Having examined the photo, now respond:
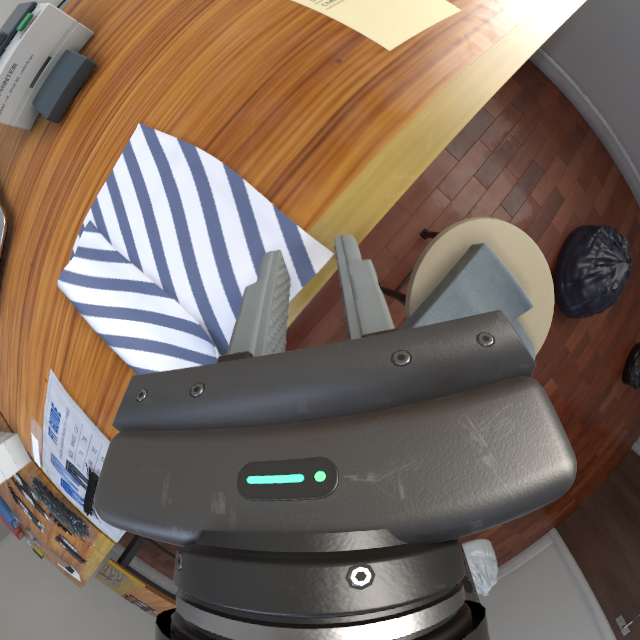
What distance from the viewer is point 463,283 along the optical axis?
0.411 meters

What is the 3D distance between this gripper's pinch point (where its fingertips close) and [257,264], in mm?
50

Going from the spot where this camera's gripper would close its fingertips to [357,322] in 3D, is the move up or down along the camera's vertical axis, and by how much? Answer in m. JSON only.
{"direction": "down", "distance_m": 0.034}

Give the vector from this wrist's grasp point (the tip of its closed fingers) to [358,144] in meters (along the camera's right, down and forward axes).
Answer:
(0.030, -0.082, 0.012)

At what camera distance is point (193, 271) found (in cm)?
18.8

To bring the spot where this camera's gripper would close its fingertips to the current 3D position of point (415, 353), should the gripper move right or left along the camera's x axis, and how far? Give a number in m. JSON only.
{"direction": "right", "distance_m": 0.026}

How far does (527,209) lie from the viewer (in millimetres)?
802

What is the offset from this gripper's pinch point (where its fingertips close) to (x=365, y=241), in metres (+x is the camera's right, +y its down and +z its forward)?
(0.152, -0.222, 0.741)

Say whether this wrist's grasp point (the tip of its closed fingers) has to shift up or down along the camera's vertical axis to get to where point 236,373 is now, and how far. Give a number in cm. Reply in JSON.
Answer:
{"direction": "down", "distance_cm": 4.6}

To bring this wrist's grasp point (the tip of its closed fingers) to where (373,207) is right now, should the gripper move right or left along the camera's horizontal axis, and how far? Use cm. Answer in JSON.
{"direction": "right", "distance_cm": 3.9}

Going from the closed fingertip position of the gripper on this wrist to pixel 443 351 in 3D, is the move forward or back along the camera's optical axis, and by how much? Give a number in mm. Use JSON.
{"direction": "back", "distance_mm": 91}

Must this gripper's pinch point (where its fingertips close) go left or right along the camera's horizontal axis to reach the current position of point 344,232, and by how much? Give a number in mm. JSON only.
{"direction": "right", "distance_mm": 20}

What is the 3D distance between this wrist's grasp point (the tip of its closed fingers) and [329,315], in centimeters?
80.4

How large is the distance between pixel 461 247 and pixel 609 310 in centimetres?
116.4

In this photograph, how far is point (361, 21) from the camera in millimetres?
133

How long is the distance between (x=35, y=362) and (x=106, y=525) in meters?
0.299

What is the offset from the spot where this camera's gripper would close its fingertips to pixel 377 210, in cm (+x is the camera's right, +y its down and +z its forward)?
(4.1, -3.7, 2.0)

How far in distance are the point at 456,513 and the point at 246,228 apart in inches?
7.27

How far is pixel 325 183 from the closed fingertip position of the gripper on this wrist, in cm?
5.9

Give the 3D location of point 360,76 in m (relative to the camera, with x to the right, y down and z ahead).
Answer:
(0.029, -0.173, 0.148)
